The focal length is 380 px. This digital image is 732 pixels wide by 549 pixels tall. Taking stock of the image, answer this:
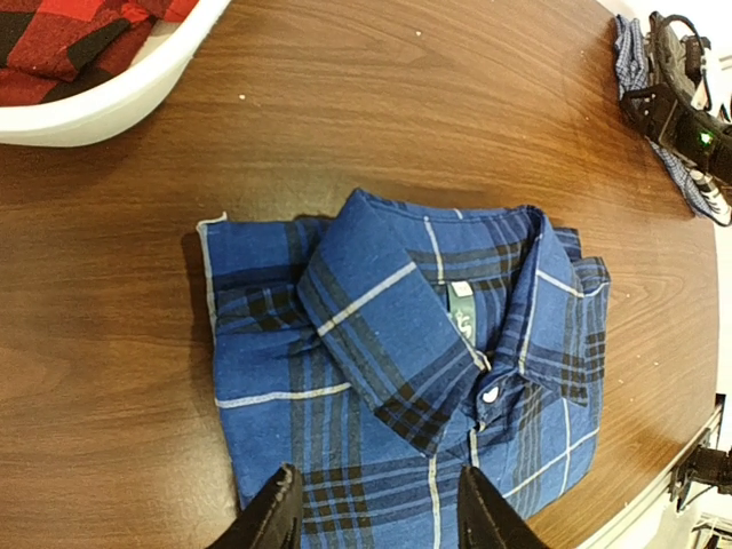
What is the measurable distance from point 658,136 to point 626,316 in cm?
19.1

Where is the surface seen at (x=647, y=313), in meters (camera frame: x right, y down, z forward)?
(0.319, 0.032, 0.373)

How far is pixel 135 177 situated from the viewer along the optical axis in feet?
0.532

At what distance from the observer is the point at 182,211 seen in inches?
6.82

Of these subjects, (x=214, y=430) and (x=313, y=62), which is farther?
(x=313, y=62)

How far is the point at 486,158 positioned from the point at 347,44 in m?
0.127

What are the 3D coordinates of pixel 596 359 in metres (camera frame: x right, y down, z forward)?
(0.168, 0.056, 0.257)

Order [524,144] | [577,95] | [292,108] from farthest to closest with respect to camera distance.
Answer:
[577,95], [524,144], [292,108]

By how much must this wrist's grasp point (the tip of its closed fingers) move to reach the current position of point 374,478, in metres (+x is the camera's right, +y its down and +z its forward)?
(-0.002, 0.041, 0.079)

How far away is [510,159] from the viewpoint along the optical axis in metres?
0.274

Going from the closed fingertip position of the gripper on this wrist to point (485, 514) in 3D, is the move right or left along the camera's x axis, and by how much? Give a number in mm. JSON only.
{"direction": "right", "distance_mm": 21}

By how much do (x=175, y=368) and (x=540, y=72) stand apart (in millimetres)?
376

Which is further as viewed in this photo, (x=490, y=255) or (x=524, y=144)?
(x=524, y=144)

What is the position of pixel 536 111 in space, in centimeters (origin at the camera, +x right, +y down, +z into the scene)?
(14.2, -15.3, 29.5)

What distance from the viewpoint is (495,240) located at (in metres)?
0.213

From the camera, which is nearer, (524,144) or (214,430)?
(214,430)

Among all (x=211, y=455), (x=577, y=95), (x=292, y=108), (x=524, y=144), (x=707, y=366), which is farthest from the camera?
(x=707, y=366)

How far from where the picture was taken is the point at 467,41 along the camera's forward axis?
0.263 meters

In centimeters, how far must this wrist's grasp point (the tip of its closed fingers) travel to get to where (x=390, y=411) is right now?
6.8

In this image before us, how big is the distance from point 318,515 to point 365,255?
128 mm

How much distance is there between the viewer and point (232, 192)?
18.5cm

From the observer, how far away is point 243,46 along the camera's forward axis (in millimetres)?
186

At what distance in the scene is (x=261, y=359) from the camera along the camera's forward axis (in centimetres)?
15.1

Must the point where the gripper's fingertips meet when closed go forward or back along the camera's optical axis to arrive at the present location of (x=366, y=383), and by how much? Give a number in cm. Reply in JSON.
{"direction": "forward", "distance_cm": 6.7}

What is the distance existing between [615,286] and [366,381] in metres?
0.306

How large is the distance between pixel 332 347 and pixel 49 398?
0.148 meters

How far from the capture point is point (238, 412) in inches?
5.74
